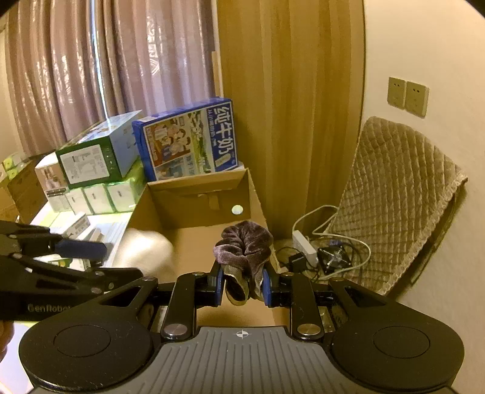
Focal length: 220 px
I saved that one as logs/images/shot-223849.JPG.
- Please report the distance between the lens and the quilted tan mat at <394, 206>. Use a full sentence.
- The depth of the quilted tan mat at <394, 206> is 53.4 cm.
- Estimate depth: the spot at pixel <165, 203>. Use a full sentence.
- The spot at pixel <165, 203> sits 46.4 cm from the camera.
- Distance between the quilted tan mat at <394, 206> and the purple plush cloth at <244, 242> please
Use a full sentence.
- The estimated distance from the purple plush cloth at <244, 242> to the quilted tan mat at <394, 206> is 57.9 cm.
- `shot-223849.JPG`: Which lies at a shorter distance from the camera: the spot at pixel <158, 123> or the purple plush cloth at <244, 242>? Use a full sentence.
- Depth-wise, of the spot at pixel <158, 123> and the purple plush cloth at <244, 242>, the nearer is the purple plush cloth at <244, 242>.
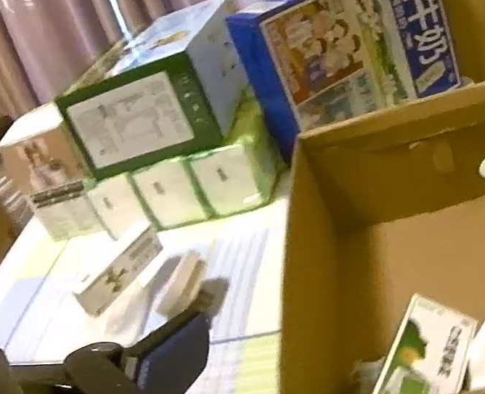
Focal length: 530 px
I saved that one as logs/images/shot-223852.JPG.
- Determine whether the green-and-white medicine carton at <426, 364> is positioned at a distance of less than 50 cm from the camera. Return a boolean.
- true
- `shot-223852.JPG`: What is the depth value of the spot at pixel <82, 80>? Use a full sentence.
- The spot at pixel <82, 80> sits 68.4 cm from the camera.
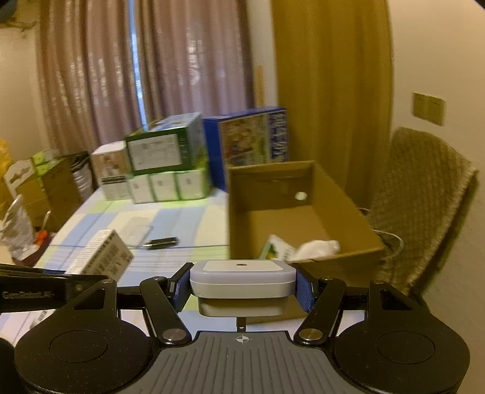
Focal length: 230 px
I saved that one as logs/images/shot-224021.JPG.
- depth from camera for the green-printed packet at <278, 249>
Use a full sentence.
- The green-printed packet at <278, 249> appears at a camera distance of 40.7 cm.
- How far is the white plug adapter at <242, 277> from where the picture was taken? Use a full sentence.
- In camera coordinates, the white plug adapter at <242, 277> has a depth of 10.8 cm.
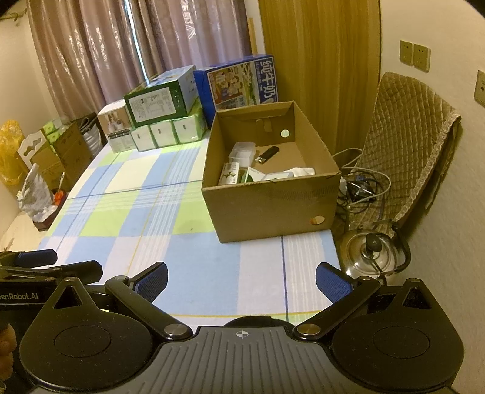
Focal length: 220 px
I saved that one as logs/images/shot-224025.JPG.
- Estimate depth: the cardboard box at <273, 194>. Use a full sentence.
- The distance from the camera to the cardboard box at <273, 194> comes out to 33.8 cm.
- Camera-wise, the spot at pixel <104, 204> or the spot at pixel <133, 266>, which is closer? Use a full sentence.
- The spot at pixel <104, 204> and the spot at pixel <133, 266> differ in depth, and the closer of them is the spot at pixel <133, 266>.
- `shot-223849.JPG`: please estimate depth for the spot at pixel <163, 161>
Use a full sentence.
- The spot at pixel <163, 161> appears at a camera distance of 55.4 cm.
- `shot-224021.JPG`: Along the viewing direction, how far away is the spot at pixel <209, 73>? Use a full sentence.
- Seen from the camera, the spot at pixel <209, 73> lies at a depth of 144.3 cm.
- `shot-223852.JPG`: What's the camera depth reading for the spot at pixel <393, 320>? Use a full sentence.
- The image puts the spot at pixel <393, 320> at a depth of 45.8 cm.
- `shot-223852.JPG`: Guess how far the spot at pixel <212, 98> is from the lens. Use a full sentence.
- The distance from the camera to the spot at pixel <212, 98> comes out to 64.6 cm.
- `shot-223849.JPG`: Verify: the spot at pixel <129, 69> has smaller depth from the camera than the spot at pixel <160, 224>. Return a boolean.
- false
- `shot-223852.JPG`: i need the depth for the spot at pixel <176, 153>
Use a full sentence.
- The range from the camera to the spot at pixel <176, 153> is 68.3 cm.
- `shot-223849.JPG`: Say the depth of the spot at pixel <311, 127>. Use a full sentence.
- From where the picture was taken, the spot at pixel <311, 127> is about 73.6 cm away.
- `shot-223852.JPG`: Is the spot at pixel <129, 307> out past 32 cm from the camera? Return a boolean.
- true
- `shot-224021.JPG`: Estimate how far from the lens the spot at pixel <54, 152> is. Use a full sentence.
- The spot at pixel <54, 152> has a depth from the camera of 124.8 cm.
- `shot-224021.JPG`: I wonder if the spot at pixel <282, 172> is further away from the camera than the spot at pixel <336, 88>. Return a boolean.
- false
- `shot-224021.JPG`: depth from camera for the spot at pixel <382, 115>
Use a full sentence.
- The depth of the spot at pixel <382, 115> is 81.2 cm.
